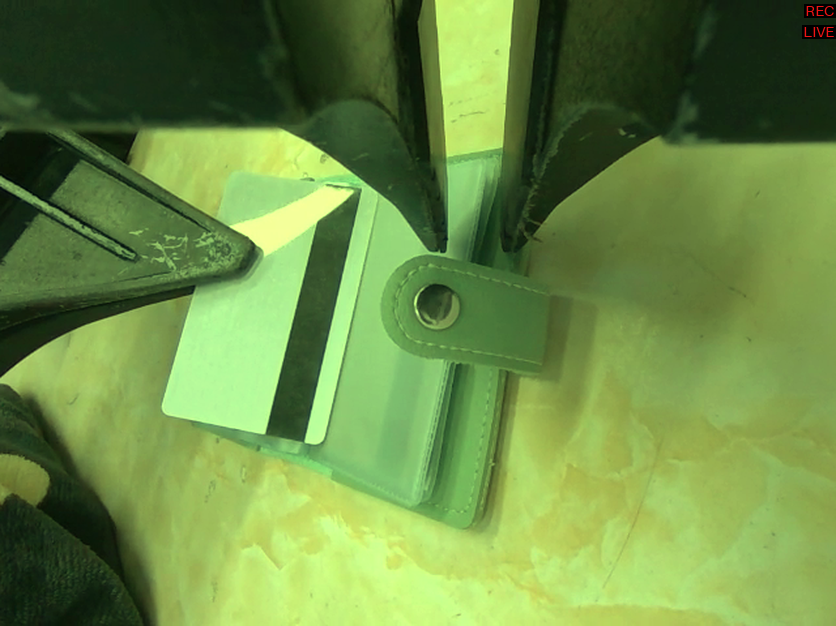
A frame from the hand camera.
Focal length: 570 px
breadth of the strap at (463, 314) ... 2 centimetres
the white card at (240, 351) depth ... 18 centimetres
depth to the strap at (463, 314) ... 12 centimetres
